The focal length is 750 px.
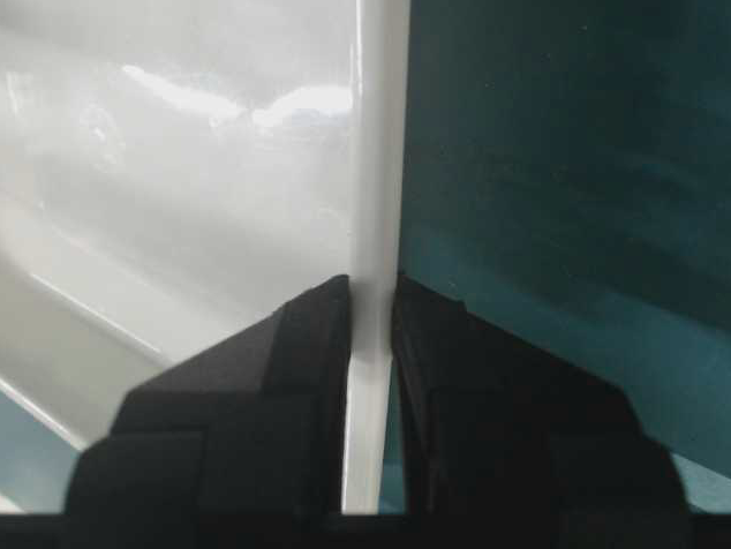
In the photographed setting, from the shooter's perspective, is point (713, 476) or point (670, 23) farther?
point (713, 476)

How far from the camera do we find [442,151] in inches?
6.42

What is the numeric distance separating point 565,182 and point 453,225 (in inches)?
1.13

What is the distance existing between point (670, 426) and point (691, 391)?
0.010 meters

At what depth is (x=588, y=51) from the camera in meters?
0.138

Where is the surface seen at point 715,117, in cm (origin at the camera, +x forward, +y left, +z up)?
(12.9, -6.0, 2.7)

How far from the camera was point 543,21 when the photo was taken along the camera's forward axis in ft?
0.459

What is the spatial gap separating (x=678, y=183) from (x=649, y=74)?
21 millimetres

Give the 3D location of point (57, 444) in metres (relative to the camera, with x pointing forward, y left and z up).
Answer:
(0.360, 0.149, -0.082)

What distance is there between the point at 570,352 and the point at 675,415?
25 millimetres

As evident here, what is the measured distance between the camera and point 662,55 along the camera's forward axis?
0.427ft

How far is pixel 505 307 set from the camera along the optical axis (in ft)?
0.560

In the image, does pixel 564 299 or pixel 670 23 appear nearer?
pixel 670 23

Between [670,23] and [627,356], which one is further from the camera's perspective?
[627,356]

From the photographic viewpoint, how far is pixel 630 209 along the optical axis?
145 millimetres

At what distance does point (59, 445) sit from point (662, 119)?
0.320 meters

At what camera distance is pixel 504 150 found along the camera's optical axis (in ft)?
0.509

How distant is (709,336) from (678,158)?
3.6 centimetres

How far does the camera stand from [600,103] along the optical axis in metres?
0.140

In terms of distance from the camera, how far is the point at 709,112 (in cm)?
13.0

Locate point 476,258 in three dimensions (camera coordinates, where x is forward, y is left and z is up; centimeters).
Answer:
(16.9, -2.5, 0.4)
